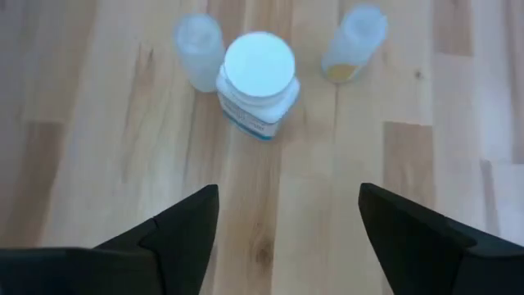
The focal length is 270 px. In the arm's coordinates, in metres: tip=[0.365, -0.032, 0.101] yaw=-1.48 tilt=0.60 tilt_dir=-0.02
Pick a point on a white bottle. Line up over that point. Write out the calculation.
White bottle: pixel (257, 81)
Spot straight below the gripper: (267, 206)
Error right in the image ~ -0.012 m
Error up in the image ~ 0.061 m
Image right, in the arm's axes = (cos(yaw), sin(yaw)) = (cos(-1.48), sin(-1.48)) = (0.091, -0.996)
Image up, in the arm's axes = (-sin(yaw), cos(yaw)) = (0.996, 0.091)
Move = error right * image right + error up * image up = -0.012 * (0.091, -0.996) + 0.061 * (0.996, 0.091) = (0.060, 0.018) m
New position = tip + move = (0.365, -0.032) + (0.060, 0.018) = (0.425, -0.014) m
Distance to move = sqrt(0.060**2 + 0.018**2) = 0.063 m
Lined up before moving (within 0.02 m)? 0.063 >= 0.02, so no
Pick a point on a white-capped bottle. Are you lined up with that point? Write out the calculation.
White-capped bottle: pixel (361, 33)
Spot straight below the gripper: (267, 206)
Error right in the image ~ 0.058 m
Error up in the image ~ 0.112 m
Image right, in the arm's axes = (cos(yaw), sin(yaw)) = (cos(-1.48), sin(-1.48)) = (0.091, -0.996)
Image up, in the arm's axes = (-sin(yaw), cos(yaw)) = (0.996, 0.091)
Move = error right * image right + error up * image up = 0.058 * (0.091, -0.996) + 0.112 * (0.996, 0.091) = (0.117, -0.048) m
New position = tip + move = (0.365, -0.032) + (0.117, -0.048) = (0.482, -0.080) m
Distance to move = sqrt(0.117**2 + (-0.048)**2) = 0.126 m
Lined up (within 0.02 m)? 0.126 >= 0.02, so no
